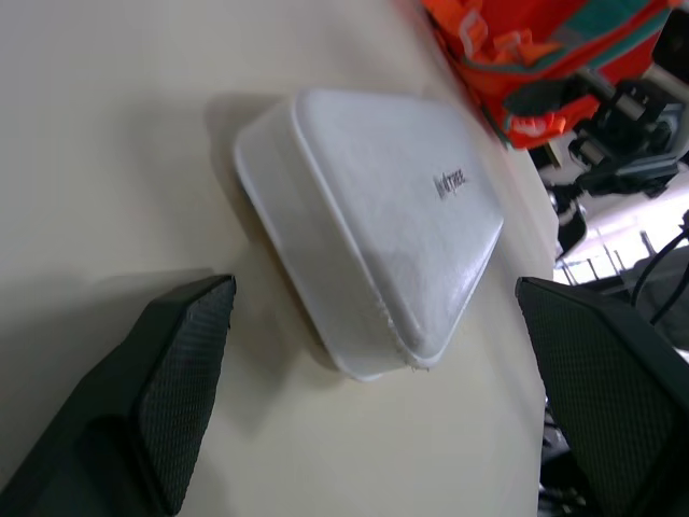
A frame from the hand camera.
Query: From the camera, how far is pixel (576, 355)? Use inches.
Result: About 3.0 in.
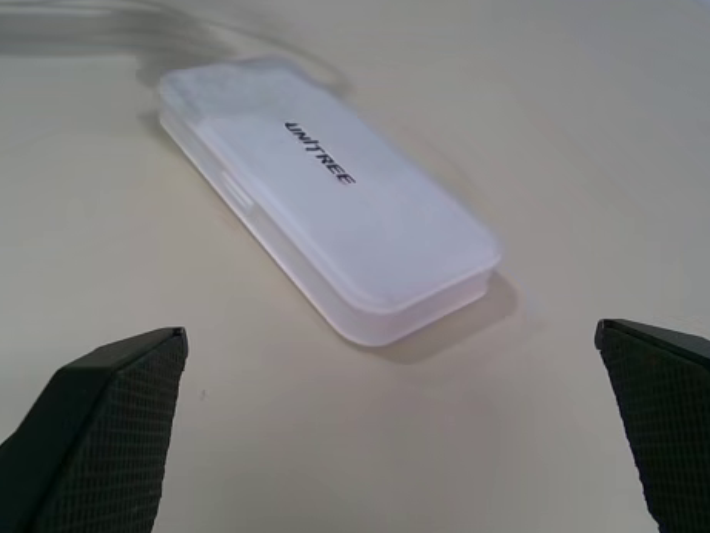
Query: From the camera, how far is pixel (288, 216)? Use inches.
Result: About 9.7 in.
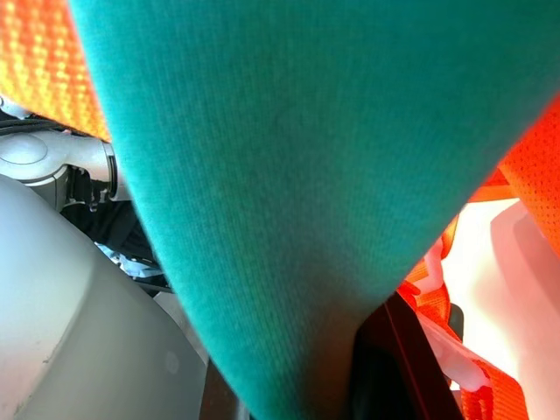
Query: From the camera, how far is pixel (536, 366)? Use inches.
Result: About 6.6 in.
